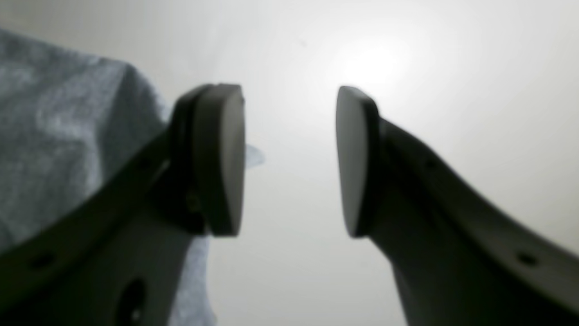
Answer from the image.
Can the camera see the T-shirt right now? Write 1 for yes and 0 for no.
1
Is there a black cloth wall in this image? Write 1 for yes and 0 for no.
0
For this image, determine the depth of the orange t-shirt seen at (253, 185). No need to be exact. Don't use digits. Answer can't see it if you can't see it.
can't see it
